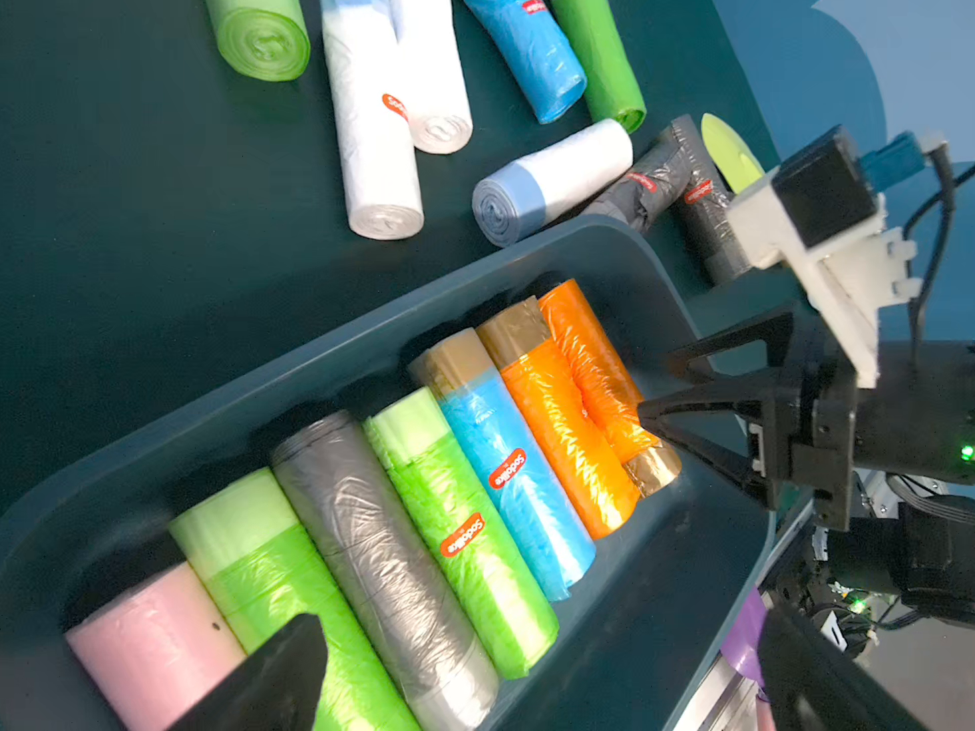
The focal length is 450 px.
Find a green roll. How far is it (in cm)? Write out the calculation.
Position in the image: (460, 524)
Edges: (392, 404), (536, 661)
Apparent size = √((536 - 392)² + (661 - 404)²) = 295 px
Actual size ≈ 14.3 cm
Depth = focal length × actual size / apparent size = 450 × 14.3 / 295 = 21.8 cm
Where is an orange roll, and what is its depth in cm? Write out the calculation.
Position in the image: (526, 355)
Edges: (504, 311), (619, 525)
Apparent size = √((619 - 504)² + (525 - 311)²) = 243 px
Actual size ≈ 14.1 cm
Depth = focal length × actual size / apparent size = 450 × 14.1 / 243 = 26.1 cm
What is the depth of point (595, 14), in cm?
36.3
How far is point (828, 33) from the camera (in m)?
0.51
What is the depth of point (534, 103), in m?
0.35
